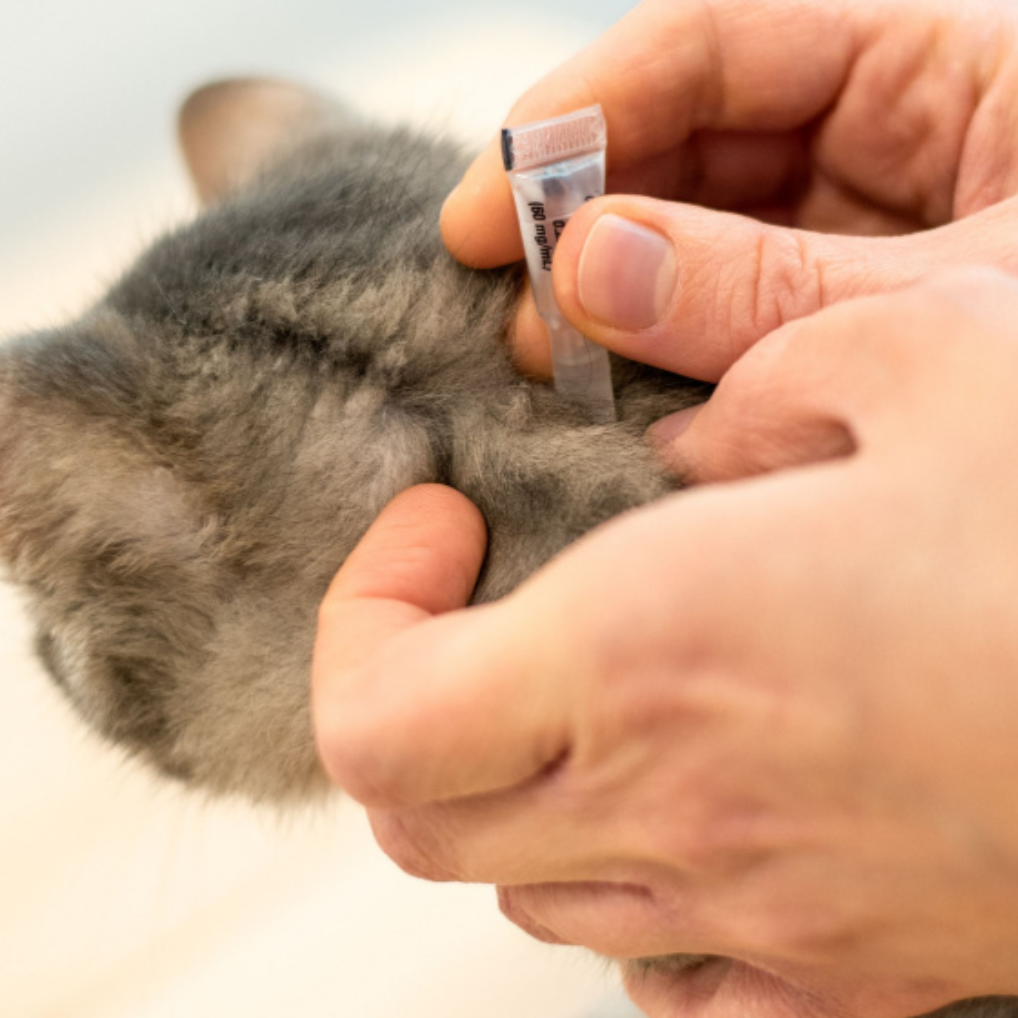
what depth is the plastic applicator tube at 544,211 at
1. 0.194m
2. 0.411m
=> 1.
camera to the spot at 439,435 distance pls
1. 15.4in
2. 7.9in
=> 2.
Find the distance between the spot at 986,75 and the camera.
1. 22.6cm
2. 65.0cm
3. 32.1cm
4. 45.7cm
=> 1.
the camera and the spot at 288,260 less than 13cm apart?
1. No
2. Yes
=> 1.
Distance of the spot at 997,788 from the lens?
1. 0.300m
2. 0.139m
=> 2.
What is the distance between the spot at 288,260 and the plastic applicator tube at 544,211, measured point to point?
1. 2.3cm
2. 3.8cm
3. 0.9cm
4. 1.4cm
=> 2.
